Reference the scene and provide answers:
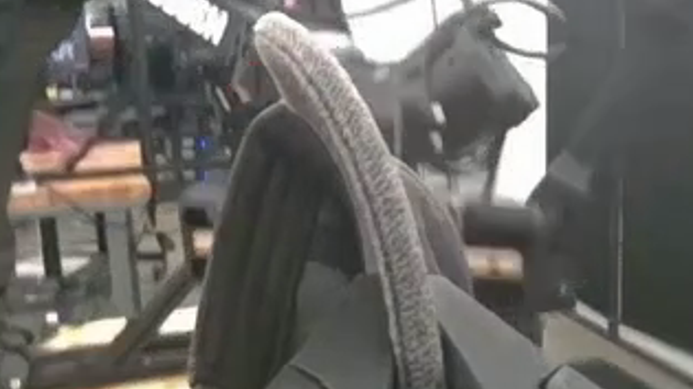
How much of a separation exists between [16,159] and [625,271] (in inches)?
101.46

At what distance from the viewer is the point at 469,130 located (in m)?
0.41

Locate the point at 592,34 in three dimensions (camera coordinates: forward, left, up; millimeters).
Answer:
(2665, -923, 602)

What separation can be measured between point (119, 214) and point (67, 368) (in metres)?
1.23

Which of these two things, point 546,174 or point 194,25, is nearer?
point 194,25

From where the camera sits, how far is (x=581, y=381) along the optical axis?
0.07 meters

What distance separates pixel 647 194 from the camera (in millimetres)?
2571

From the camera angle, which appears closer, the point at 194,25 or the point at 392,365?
the point at 392,365

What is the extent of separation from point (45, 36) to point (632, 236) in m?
2.53

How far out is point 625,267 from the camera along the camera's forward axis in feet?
9.06

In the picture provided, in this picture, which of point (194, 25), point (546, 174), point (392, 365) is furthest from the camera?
point (546, 174)

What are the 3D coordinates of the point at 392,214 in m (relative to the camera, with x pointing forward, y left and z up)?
(0.084, -0.005, -0.002)

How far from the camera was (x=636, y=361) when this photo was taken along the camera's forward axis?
262.5 cm

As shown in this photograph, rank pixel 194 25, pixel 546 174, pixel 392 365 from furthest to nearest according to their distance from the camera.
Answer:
pixel 546 174
pixel 194 25
pixel 392 365

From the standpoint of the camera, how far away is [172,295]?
68.4 cm

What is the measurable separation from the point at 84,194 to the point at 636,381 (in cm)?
190.8

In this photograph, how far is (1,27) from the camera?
1.731ft

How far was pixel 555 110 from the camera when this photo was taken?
2998 mm

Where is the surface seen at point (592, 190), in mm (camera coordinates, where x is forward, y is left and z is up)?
(789, -272, 5)

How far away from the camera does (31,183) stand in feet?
5.86

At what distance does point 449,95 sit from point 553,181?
1.332 ft

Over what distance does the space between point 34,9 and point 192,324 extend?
36.5 centimetres
